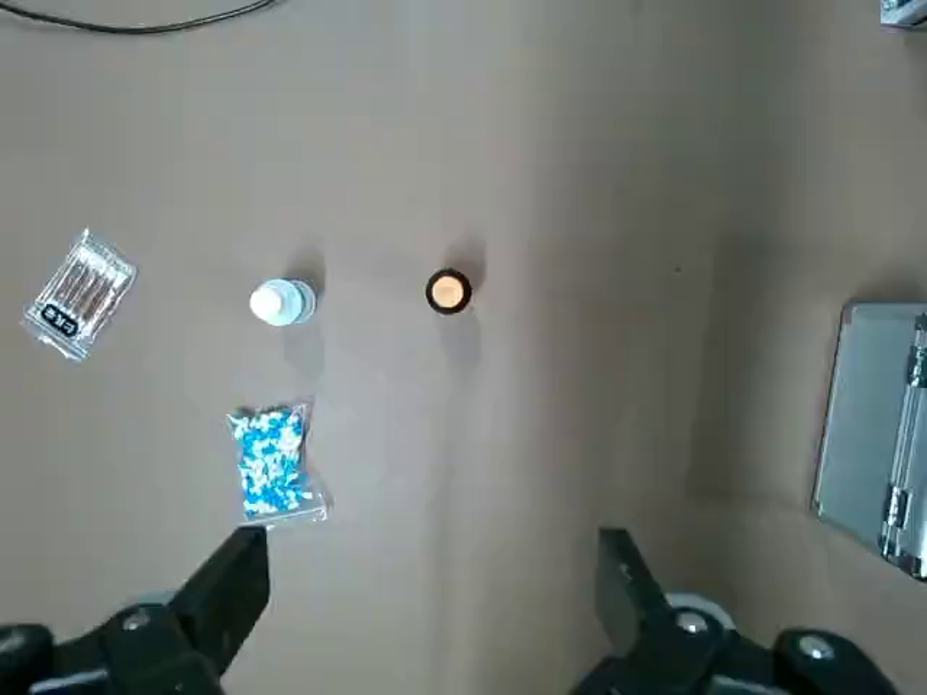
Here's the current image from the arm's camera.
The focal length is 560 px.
Operator: How far the fingers are from the orange cap at pixel <449, 290>?
Robot: ~38.5 centimeters
